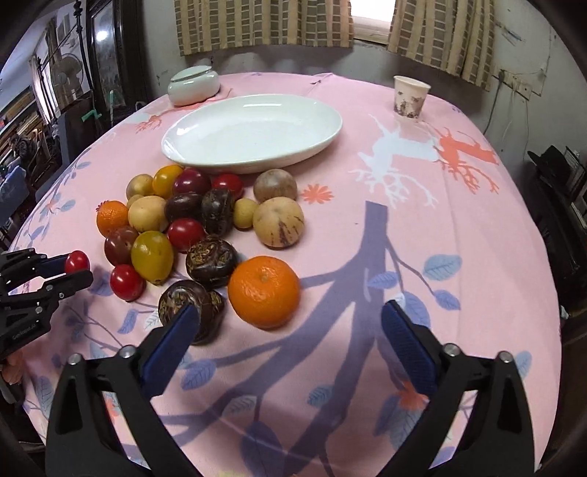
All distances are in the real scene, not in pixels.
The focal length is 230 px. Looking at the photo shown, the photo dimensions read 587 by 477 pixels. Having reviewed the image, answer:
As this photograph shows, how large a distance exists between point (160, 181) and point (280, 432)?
0.823 ft

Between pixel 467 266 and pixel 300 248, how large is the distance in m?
0.16

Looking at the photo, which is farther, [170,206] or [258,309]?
[170,206]

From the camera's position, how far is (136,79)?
2.984 ft

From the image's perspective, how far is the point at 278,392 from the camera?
4.72 inches

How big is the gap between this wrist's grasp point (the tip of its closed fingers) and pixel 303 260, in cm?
5.6

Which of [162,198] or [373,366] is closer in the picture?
[373,366]

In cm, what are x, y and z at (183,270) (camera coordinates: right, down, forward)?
(-9.1, 2.6, 17.6)

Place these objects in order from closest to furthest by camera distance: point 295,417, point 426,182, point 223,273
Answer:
point 295,417, point 223,273, point 426,182

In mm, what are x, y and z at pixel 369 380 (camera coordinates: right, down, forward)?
(52, 92, 121)

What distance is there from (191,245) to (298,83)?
1.645ft

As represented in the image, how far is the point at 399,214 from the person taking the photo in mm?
206

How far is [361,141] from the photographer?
293mm

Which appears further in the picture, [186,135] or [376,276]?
[186,135]

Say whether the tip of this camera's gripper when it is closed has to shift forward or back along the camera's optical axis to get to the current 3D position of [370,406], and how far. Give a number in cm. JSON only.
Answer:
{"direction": "back", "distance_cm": 2.0}

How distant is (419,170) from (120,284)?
13.54 inches

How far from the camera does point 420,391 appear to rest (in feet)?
0.20

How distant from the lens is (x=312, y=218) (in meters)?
0.21

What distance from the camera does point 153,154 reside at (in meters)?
0.30

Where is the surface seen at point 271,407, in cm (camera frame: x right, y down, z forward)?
(-1.2, 10.5, 11.3)

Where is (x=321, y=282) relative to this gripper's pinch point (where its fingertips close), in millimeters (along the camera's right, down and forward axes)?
(22, -4, 39)

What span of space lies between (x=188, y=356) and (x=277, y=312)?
76 mm

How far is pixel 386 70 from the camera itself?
0.73 meters

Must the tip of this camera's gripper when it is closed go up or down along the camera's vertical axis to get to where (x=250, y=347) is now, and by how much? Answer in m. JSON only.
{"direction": "down", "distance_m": 0.036}

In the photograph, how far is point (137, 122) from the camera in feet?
1.31

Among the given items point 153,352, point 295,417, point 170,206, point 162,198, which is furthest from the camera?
point 162,198

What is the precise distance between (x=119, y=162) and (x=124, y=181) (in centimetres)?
8.0
